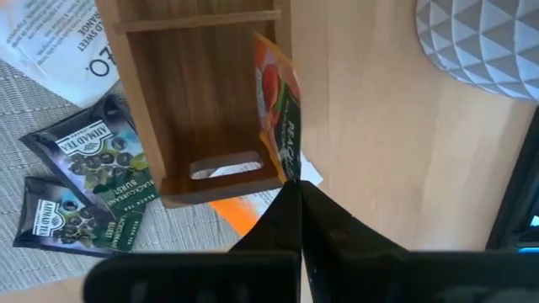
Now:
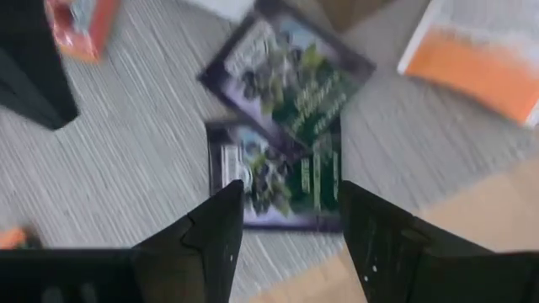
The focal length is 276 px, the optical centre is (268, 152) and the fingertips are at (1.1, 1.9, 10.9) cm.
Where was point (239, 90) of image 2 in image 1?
[67, 163]
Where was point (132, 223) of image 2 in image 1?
out of view
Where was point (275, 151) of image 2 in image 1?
[90, 213]
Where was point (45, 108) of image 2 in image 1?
out of view
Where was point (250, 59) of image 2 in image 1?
[83, 145]
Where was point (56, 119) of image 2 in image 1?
out of view
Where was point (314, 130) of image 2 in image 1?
[124, 208]
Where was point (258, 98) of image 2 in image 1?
[84, 176]
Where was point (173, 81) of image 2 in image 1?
out of view
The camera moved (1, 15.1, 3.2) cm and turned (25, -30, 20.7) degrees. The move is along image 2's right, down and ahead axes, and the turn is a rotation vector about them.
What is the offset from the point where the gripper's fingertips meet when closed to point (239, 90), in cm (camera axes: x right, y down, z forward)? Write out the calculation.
Same point in image 1: (67, 163)
Lens distortion: small
Without the rotation = (67, 163) rotated by (-25, 30, -20.7) degrees = (260, 324)
Parallax in y = 324 - 90 = 234 px
Pixels from centre = 324 - 152 = 172 px
Depth = (focal length * move down - pixels from centre * move ahead) / parallax = (276 * 15.1 - 172 * 3.2) / 234 = (4167.6 - 550.4) / 234 = 3617.2 / 234 = 15.5 cm
Right of the camera = (x - centre x) * depth / focal length = (239 - 268) * 15.5 / 276 = -1.6 cm
Down from the camera = (y - centre y) * depth / focal length = (90 - 152) * 15.5 / 276 = -3.5 cm
Offset = (right, down, depth) - fingertips = (-1.6, -3.5, 15.5) - (1.1, 1.9, 10.9) = (-2.7, -5.4, 4.6) cm
Is that point where the fingertips would close? no
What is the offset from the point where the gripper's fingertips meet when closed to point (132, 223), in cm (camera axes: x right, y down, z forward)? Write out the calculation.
Same point in image 1: out of view, so can't triangulate
Estimated depth ~ 17.6 cm
Right of the camera = (x - centre x) * depth / focal length = (132 - 268) * 17.6 / 276 = -8.7 cm
Down from the camera = (y - centre y) * depth / focal length = (223 - 152) * 17.6 / 276 = 4.5 cm
Offset = (right, down, depth) - fingertips = (-8.7, 4.5, 17.6) - (1.1, 1.9, 10.9) = (-9.8, 2.6, 6.7) cm
Is that point where the fingertips would close? no
